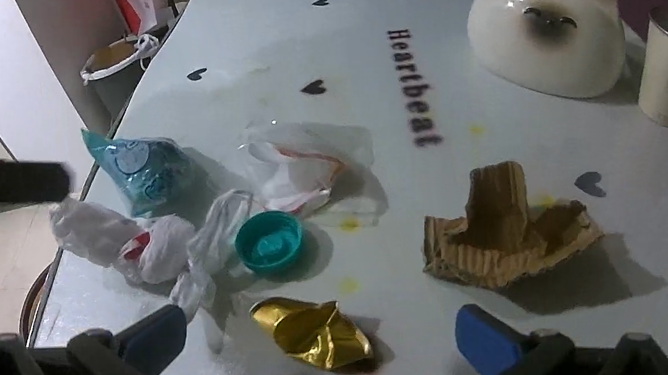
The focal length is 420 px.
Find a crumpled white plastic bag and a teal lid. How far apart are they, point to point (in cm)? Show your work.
Crumpled white plastic bag: pixel (127, 236), depth ≈ 29.1 cm
Teal lid: pixel (268, 243), depth ≈ 31.0 cm
Difference across the image ≈ 10.6 cm
Depth difference = 31.0 − 29.1 = 1.9 cm
Straight-line distance = √(difference across the image² + depth difference²) = √(10.6² + 1.9²) = 10.8 cm
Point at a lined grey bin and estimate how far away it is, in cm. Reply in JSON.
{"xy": [116, 69], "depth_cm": 110.0}
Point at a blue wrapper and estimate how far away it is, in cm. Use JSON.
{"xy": [147, 171], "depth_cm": 31.5}
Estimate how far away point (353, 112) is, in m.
0.400
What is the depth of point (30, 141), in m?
1.256
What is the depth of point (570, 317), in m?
0.236
